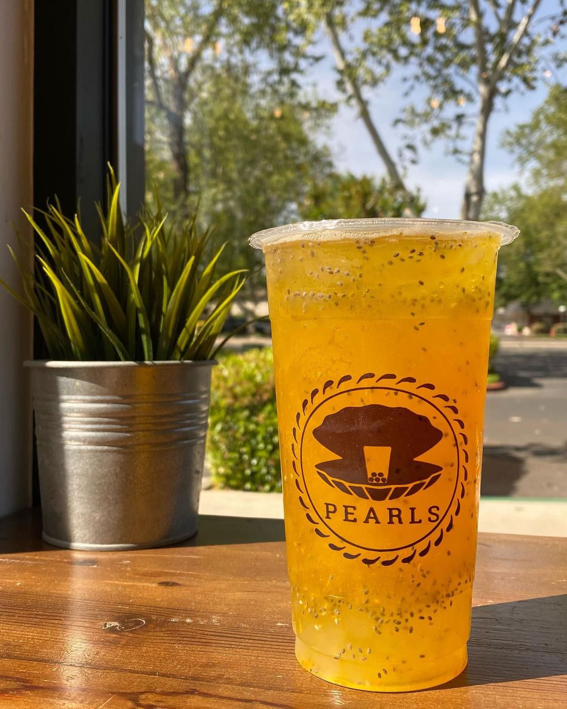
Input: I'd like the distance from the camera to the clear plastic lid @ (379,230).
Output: 37.5 cm.
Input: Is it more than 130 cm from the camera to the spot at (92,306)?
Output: No.
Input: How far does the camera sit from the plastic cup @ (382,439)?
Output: 37.1 cm.
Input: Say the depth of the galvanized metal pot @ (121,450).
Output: 51.8 cm.
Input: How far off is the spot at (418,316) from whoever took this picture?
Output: 37.2 cm.
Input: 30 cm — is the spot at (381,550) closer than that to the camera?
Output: No.
